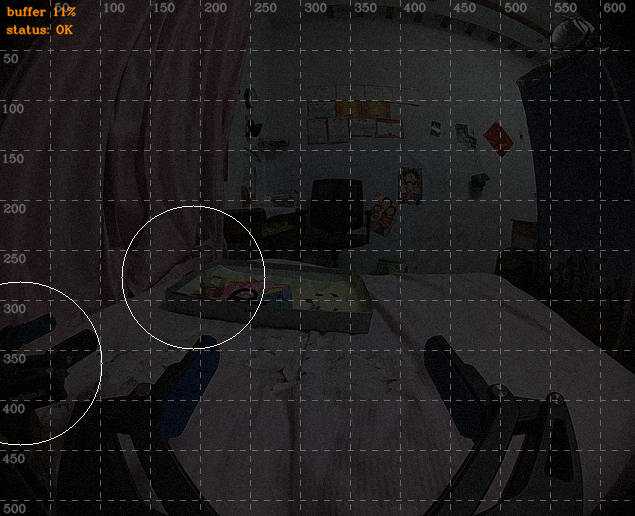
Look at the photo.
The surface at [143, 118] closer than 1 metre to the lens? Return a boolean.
True

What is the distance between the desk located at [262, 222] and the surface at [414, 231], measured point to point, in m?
1.55 metres

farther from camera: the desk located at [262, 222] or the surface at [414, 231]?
The surface at [414, 231]

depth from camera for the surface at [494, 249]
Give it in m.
2.09 metres

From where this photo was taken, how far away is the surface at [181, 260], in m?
0.96 metres

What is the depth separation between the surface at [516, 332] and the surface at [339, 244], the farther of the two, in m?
1.45 metres

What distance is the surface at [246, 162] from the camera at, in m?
1.81 metres

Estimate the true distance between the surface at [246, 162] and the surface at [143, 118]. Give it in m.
1.35 metres

